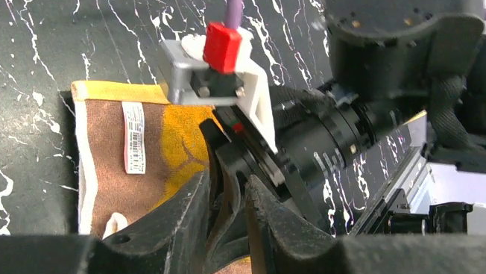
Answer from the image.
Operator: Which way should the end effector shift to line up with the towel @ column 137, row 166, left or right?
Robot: left
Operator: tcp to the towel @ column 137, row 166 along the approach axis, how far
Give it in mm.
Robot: 49
